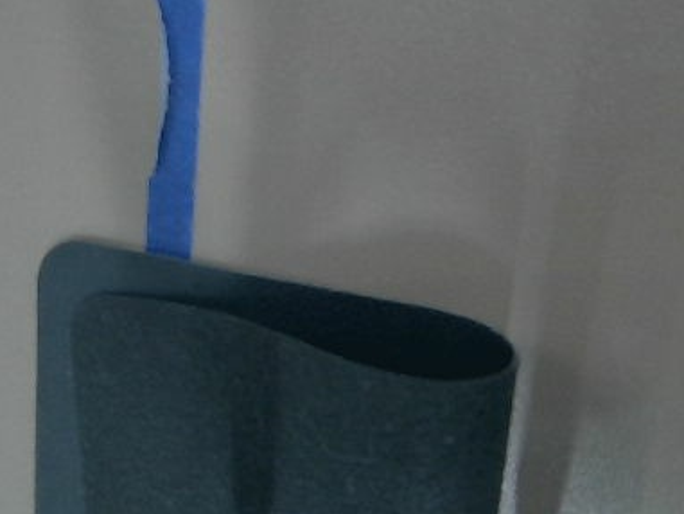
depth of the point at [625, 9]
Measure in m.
0.140 m from the camera.

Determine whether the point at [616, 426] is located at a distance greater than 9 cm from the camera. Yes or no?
yes

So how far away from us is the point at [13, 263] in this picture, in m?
I'd say 0.181 m.

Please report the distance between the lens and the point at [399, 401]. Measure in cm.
Around 14.8 cm.

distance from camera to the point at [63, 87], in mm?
Roughly 165 mm.

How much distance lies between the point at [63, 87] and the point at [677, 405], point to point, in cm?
Around 13.5 cm, point to point.

